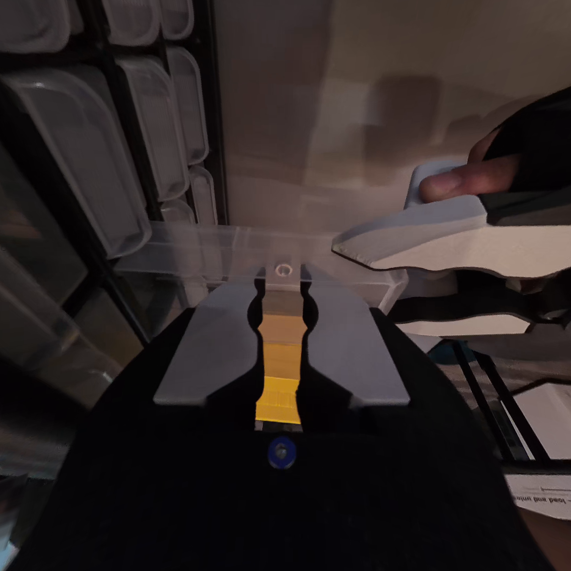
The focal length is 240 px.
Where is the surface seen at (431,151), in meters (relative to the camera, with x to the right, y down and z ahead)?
(0.121, -0.111, 0.199)

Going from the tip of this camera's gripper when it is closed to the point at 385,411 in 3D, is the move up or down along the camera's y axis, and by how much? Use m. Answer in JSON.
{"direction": "down", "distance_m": 0.041}

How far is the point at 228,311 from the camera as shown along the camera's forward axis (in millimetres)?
92

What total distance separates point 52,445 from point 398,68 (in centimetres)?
26.2

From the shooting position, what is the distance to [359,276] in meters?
0.10

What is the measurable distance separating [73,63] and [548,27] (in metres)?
0.25

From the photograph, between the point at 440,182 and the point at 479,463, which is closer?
the point at 479,463

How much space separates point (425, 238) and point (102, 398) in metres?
0.11

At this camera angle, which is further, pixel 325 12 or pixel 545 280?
pixel 325 12

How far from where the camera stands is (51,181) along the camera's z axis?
0.230ft

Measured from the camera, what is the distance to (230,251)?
0.368ft

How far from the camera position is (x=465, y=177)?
0.09 metres

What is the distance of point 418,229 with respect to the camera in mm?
88

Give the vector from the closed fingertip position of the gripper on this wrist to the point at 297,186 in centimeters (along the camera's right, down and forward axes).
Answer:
(1.3, -8.4, 8.3)

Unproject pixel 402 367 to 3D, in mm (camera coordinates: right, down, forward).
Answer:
(35, 24, 71)

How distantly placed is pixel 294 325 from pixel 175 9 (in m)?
0.32

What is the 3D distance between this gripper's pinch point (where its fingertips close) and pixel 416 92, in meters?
0.16

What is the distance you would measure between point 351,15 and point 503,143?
13.2 centimetres

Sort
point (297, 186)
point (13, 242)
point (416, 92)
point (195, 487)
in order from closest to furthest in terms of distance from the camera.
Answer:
1. point (195, 487)
2. point (13, 242)
3. point (416, 92)
4. point (297, 186)

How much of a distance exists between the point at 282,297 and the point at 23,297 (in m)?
0.28

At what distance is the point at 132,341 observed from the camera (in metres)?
0.12

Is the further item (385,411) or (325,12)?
(325,12)

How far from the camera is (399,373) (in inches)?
2.73

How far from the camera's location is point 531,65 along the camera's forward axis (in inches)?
6.24

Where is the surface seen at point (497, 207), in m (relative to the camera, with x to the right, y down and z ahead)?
(0.070, -0.026, 0.079)

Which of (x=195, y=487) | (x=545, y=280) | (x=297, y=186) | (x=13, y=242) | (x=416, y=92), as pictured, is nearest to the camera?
(x=195, y=487)

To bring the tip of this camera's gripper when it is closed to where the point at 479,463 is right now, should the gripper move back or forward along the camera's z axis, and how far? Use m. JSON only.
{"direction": "back", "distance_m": 0.093}
